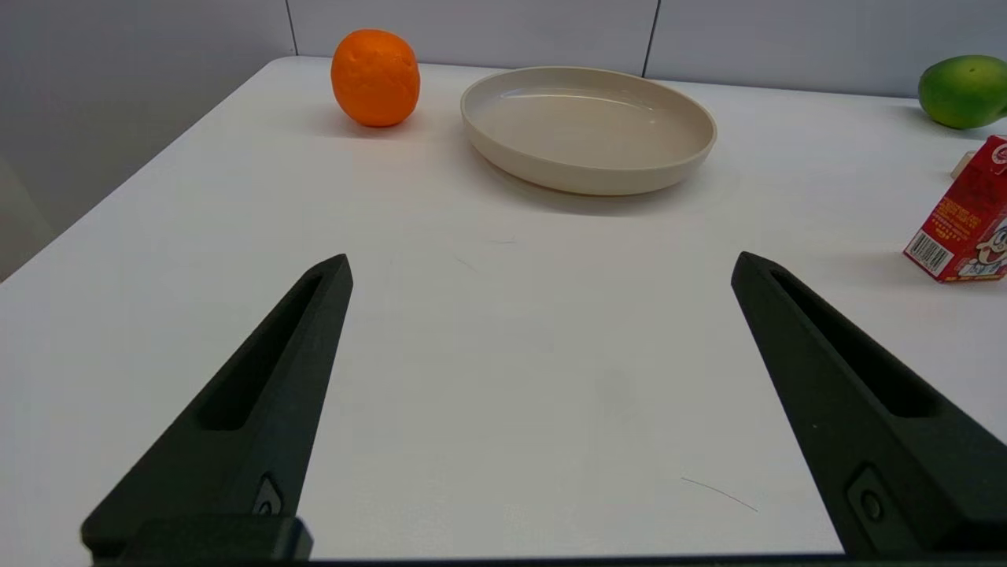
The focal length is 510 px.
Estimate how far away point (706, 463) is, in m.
0.220
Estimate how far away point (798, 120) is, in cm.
51.7
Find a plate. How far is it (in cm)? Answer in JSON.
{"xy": [588, 131], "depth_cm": 45.3}
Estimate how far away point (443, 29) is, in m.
0.559
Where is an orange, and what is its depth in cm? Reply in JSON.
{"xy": [375, 72], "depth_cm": 40.5}
